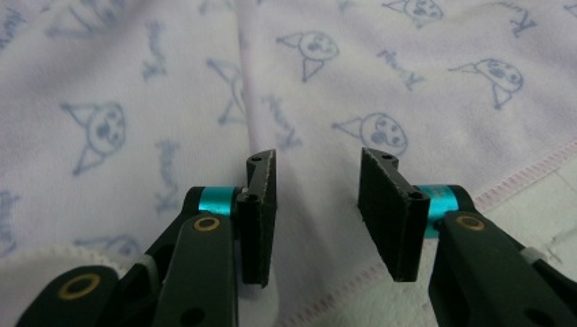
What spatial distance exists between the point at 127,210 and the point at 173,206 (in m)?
0.02

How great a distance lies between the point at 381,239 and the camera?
88 millimetres

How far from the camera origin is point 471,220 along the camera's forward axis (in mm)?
70

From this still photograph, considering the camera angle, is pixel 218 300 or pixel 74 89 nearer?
pixel 218 300

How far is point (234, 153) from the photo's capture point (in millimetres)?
148

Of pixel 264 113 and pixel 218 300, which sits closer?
pixel 218 300

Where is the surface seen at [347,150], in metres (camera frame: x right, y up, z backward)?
(0.031, 0.007, -0.154)

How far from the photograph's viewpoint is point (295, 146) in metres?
0.15

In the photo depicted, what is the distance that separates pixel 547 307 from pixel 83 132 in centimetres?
17.8

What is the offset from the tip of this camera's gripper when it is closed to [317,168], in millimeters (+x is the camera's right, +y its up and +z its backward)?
(6, 4, -38)

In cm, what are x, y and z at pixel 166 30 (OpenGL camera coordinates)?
(-7.0, 7.7, -17.0)

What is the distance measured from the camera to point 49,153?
5.59 inches

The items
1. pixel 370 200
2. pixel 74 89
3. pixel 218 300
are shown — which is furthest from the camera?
pixel 74 89

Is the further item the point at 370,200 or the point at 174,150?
the point at 174,150

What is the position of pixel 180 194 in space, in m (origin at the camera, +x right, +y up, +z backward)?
(-0.051, -0.015, -0.140)

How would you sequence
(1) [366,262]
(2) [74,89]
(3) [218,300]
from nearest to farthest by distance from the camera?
1. (3) [218,300]
2. (1) [366,262]
3. (2) [74,89]

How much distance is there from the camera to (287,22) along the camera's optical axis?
0.593ft

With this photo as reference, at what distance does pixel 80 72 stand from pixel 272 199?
138 millimetres

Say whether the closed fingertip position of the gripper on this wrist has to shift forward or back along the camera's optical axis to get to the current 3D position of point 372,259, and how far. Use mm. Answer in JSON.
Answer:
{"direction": "forward", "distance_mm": 21}

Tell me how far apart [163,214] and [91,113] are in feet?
0.22

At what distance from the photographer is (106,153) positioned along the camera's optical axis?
0.14 m

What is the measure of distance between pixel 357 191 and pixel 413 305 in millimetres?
55

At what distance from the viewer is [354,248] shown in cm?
13.6

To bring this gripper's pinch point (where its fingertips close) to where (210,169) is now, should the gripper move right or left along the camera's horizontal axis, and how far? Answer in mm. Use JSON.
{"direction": "left", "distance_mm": 46}

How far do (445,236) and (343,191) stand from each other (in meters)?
0.08

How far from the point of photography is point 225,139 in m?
0.15

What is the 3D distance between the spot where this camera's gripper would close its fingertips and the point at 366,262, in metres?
0.05
